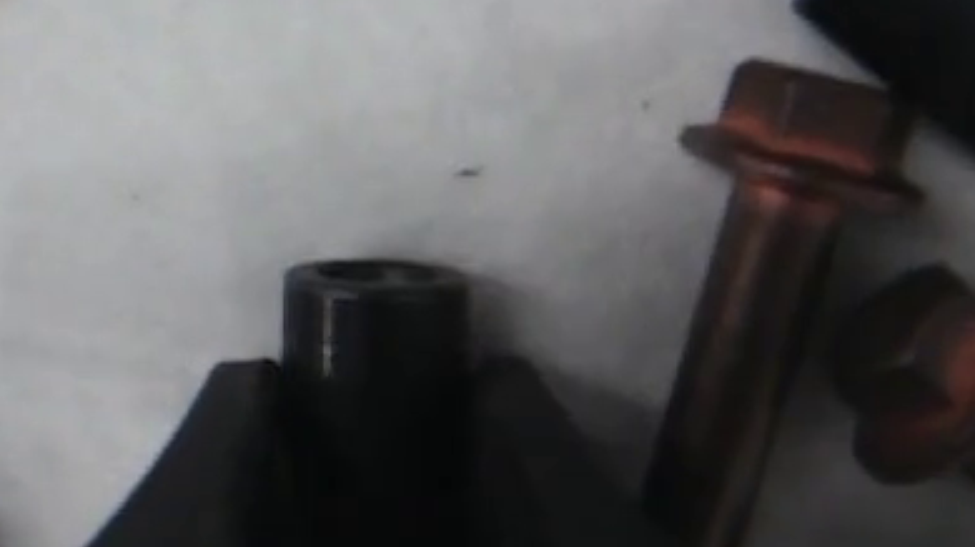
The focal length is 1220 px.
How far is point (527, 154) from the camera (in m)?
0.122
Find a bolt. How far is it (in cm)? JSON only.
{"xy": [813, 144], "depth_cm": 10.3}
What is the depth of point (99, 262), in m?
0.132
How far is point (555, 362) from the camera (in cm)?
12.2
